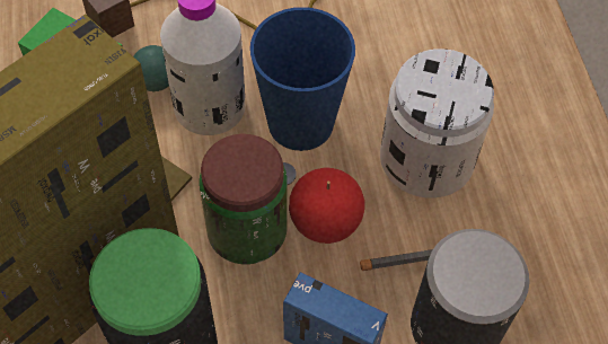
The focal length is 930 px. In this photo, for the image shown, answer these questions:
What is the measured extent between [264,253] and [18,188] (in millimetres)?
262

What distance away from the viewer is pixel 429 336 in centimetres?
71.1

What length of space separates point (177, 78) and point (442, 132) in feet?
0.746

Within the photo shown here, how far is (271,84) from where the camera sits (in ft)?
2.436

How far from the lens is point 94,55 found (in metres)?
0.561

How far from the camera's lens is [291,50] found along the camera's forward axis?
32.09 inches

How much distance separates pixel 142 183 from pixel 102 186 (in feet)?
0.144

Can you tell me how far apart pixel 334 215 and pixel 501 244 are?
0.466ft

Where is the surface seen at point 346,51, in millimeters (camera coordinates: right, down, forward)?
(36, -101, 777)

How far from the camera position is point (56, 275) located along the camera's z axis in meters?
0.656

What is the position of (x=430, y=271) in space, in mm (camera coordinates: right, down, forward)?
(91, 71, 667)

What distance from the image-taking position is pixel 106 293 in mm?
607

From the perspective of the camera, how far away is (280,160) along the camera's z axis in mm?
710

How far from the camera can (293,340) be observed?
742 millimetres

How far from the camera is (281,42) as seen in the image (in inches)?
31.59

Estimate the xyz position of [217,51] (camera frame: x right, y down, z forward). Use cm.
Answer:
(-7.0, -9.8, 75.3)
